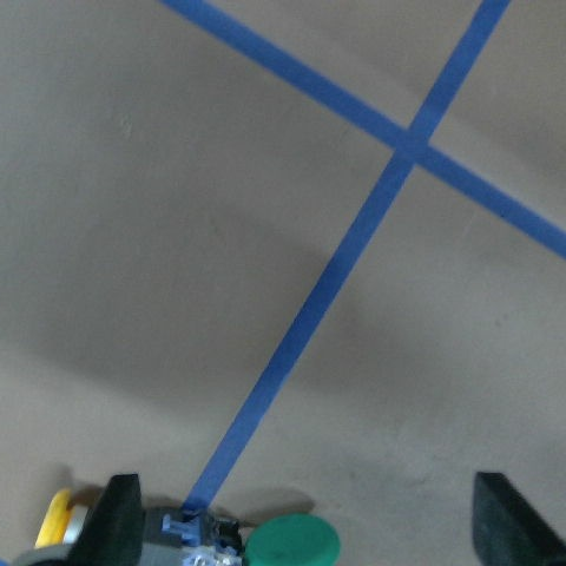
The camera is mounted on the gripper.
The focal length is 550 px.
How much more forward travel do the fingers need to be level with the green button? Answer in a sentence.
Counting only the direction the gripper points, the green button is ahead of the jaw tips by 49mm.
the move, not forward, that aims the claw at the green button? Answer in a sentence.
Depth aside, aligning with the green button needs a move of 3mm to the left and 48mm down.
